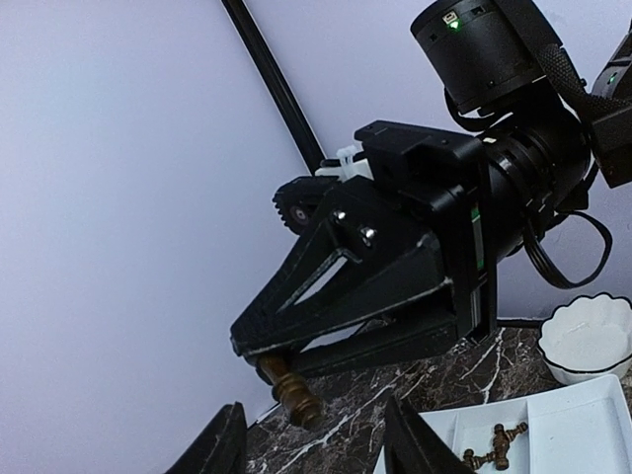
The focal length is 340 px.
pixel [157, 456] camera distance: 442 millimeters.
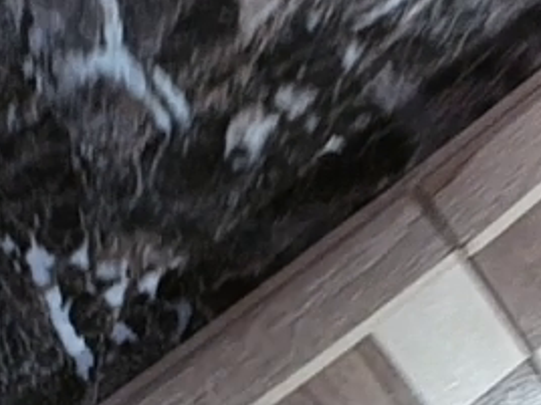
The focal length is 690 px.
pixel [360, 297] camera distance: 158 millimeters.
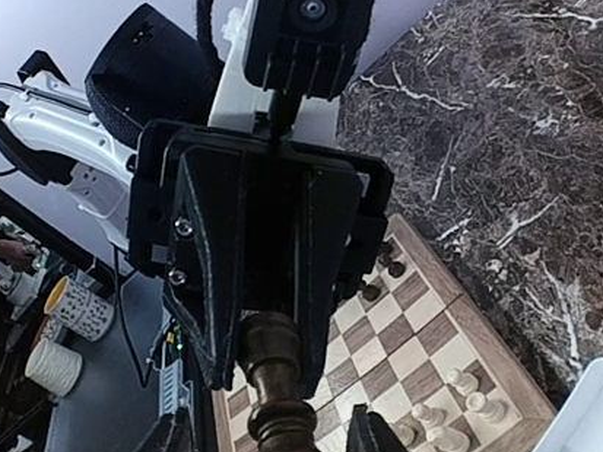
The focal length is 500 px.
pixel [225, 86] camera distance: 187 millimeters.
